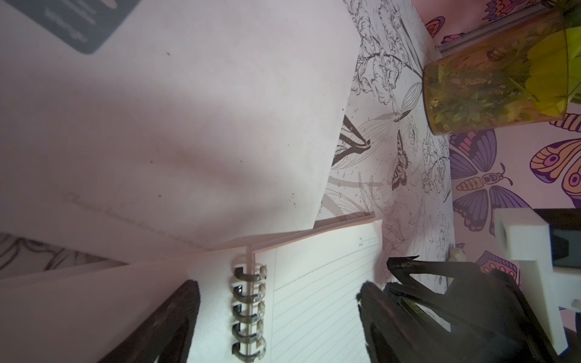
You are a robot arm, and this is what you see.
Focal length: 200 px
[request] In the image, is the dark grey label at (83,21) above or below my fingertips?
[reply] The dark grey label at (83,21) appears above the fingertips in the image.
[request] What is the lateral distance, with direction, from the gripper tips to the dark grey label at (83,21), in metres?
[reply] From here, 0.072 metres left.
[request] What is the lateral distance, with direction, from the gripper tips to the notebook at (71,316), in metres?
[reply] From here, 0.071 metres left.
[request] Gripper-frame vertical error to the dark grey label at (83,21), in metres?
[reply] It's 0.102 metres up in the gripper's frame.
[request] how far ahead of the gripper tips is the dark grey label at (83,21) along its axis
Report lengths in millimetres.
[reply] 28 millimetres.
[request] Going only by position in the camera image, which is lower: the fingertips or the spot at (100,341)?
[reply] In the camera image, the spot at (100,341) appears lower than the fingertips.
